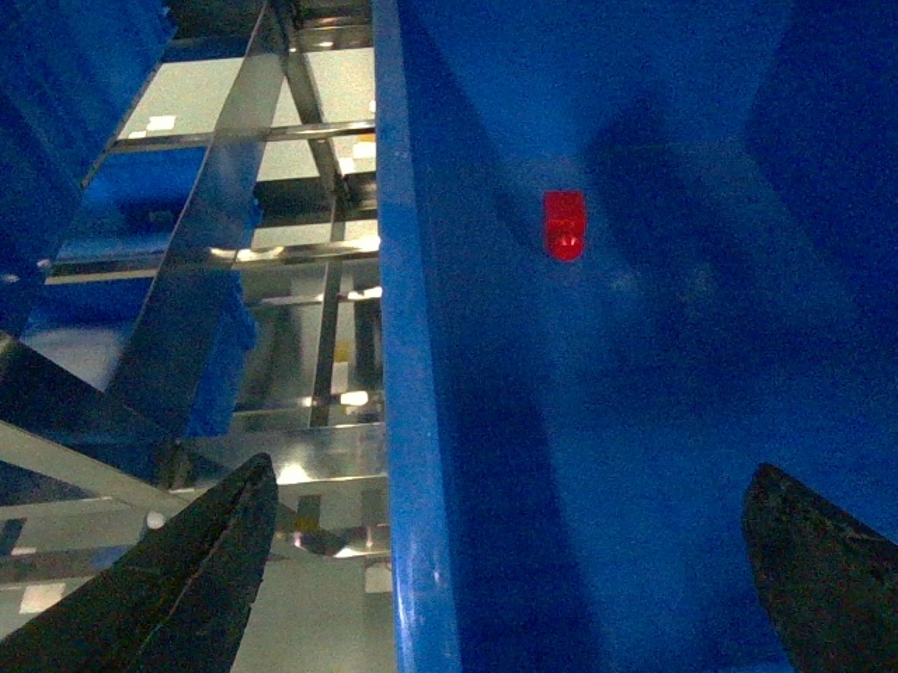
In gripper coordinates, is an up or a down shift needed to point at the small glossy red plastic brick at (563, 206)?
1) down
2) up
1

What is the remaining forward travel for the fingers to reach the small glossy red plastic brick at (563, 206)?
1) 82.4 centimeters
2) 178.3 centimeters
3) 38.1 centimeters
3

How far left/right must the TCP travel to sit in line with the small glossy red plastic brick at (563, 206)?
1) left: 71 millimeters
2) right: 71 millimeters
2

